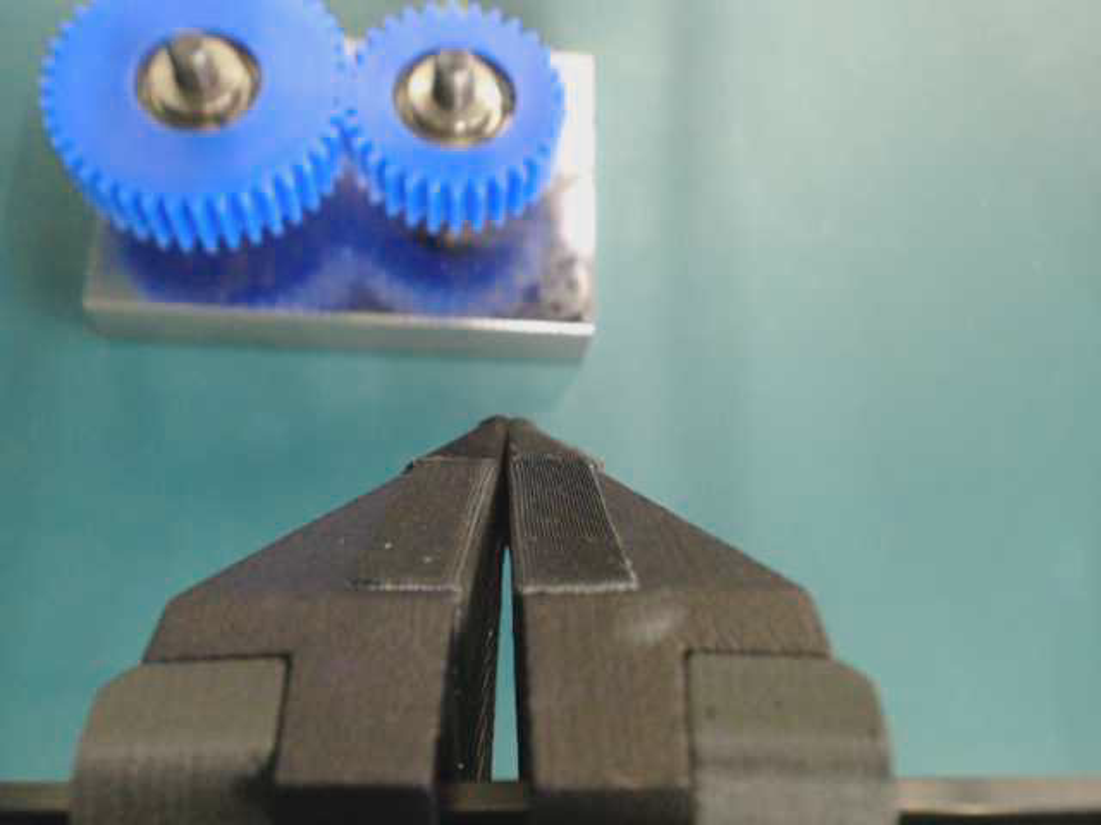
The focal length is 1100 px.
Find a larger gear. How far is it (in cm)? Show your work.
Pixel: (215, 181)
Edges: (47, 126), (339, 126)
Apparent span = 339 − 47 = 292 px
Physical span ≈ 7.3 cm
Distance from the camera = focal length × physical span / apparent span = 1100 × 7.3 / 292 = 27.5 cm
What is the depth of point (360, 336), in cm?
31.5
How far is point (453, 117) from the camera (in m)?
0.284
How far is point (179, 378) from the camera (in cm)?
31.8
